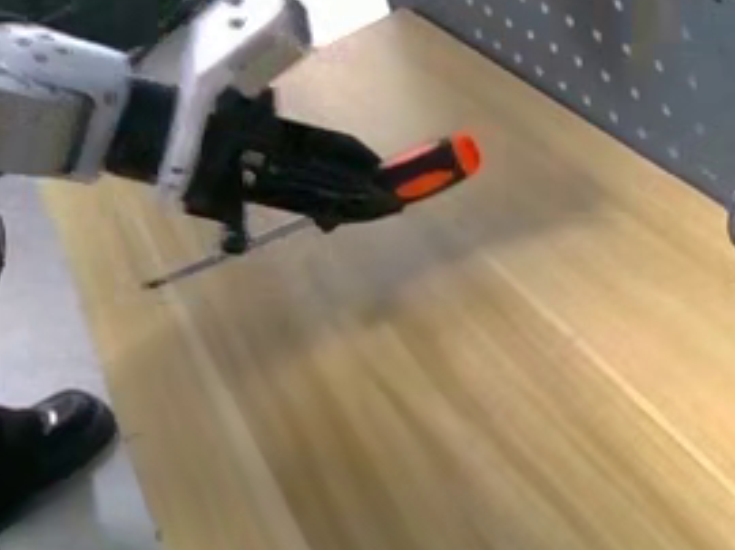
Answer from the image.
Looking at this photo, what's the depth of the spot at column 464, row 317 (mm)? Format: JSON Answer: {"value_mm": 495}
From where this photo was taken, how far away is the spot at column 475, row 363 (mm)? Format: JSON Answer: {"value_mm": 471}
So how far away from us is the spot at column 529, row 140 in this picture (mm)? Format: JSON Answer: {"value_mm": 588}
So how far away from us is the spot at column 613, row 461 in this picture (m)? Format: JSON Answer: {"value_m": 0.410}
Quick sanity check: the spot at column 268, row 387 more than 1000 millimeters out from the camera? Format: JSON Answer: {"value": false}
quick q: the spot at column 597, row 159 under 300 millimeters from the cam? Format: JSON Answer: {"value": false}
